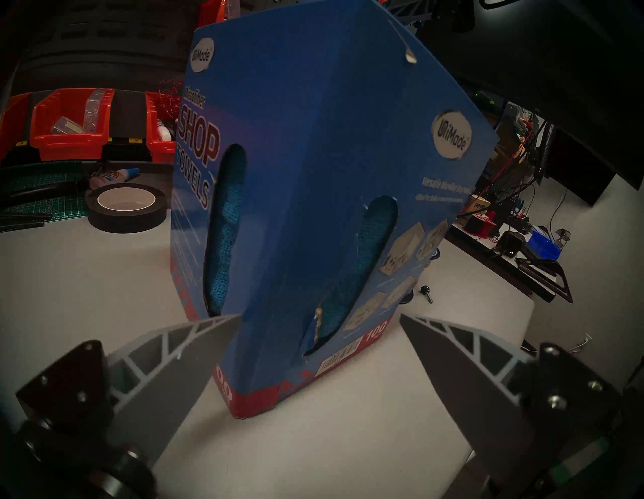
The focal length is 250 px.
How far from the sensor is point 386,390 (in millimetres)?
228

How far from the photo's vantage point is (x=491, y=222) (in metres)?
0.869

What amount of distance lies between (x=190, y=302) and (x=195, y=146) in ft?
0.415

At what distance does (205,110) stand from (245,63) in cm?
4.8

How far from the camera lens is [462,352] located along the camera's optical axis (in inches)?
2.76

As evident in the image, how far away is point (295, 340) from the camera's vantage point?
0.138m

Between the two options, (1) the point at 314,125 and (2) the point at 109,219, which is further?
(2) the point at 109,219

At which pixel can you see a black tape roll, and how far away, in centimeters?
[124, 205], 31.1 centimeters

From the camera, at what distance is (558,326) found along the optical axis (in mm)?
1604

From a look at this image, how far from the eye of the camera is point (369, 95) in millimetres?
71

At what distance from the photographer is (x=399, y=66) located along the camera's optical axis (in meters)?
0.072

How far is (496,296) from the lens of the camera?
499 mm

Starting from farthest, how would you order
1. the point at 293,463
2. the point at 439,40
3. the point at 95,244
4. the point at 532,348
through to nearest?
1. the point at 532,348
2. the point at 439,40
3. the point at 95,244
4. the point at 293,463

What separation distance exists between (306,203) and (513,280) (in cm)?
89.8

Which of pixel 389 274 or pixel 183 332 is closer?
pixel 183 332

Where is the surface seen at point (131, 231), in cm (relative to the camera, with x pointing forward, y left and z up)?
(29.2, 24.8, 2.5)

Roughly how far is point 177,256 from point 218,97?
152 mm

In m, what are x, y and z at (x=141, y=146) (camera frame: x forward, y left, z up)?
(0.468, 0.386, 0.224)
